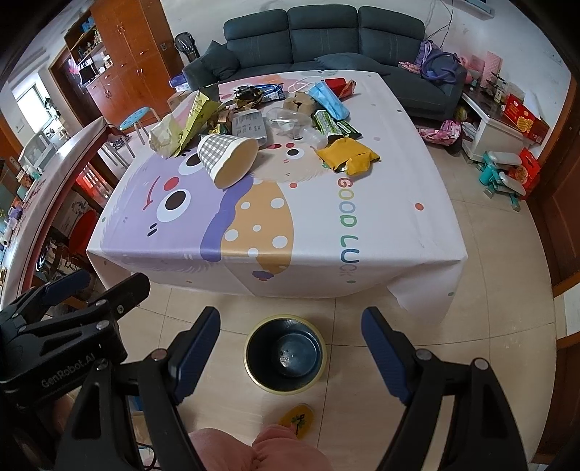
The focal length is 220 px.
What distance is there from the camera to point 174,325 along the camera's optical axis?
2.966 ft

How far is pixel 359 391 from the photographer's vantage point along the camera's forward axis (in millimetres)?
695

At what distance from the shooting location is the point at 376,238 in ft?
0.80

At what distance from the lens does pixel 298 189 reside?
0.29 meters

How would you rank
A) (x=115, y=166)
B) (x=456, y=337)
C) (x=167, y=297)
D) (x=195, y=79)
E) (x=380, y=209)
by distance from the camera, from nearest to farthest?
(x=380, y=209) → (x=456, y=337) → (x=167, y=297) → (x=195, y=79) → (x=115, y=166)

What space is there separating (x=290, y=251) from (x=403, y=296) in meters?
0.23

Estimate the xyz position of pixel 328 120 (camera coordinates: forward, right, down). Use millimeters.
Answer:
(331, 65, -221)

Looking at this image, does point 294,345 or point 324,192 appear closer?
point 324,192

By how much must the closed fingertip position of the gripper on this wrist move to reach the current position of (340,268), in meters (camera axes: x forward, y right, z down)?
(0.127, 0.058, -0.014)

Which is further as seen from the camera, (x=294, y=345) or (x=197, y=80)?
(x=197, y=80)

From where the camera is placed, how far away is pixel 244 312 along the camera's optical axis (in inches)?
35.41

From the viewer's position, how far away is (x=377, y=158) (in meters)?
0.30

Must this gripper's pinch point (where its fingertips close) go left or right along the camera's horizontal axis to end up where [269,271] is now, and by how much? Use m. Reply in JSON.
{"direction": "left", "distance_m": 0.029}

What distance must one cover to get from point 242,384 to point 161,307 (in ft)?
1.83

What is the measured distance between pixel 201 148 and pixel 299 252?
0.755 ft

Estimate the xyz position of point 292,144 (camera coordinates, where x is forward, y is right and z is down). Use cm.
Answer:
(34.5, 0.2, -17.7)

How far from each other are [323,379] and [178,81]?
2680mm

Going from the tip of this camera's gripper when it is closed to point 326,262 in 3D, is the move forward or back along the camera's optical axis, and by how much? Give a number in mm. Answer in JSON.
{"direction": "forward", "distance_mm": 118}

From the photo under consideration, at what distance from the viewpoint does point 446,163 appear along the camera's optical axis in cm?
116.0

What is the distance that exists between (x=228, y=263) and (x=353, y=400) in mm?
763

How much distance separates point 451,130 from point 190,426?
224.4cm

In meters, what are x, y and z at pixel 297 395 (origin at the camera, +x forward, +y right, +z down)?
(0.719, 0.025, 0.560)

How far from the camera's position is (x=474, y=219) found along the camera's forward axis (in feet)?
3.11

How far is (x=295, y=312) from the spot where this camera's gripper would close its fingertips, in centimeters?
77.8

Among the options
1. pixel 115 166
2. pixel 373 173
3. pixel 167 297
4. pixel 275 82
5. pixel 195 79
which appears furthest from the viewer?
pixel 115 166

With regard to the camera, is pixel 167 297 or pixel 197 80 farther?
pixel 197 80

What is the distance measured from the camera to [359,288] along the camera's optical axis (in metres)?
0.33
